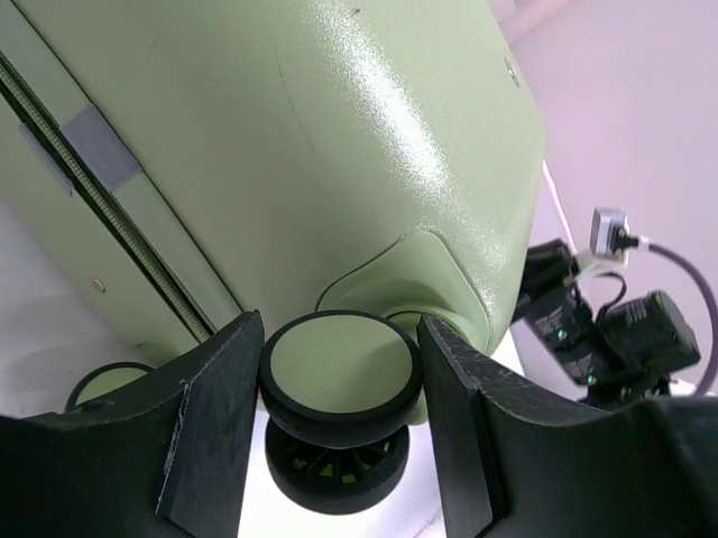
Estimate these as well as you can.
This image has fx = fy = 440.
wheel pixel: (339, 370)
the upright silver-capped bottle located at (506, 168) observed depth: No upright silver-capped bottle in this image.
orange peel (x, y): Can't see any orange peel.
